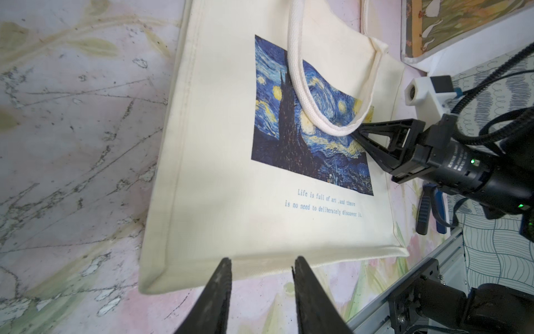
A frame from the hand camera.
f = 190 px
What's the forward offset of the canvas bag seen at [247, 159] from the fingertips along the tool axis in inches? Roughly is fine. Answer: ~4in
Which side would I find the canvas bag seen at [247, 159] on relative to my fingers, left or right? Answer: Left
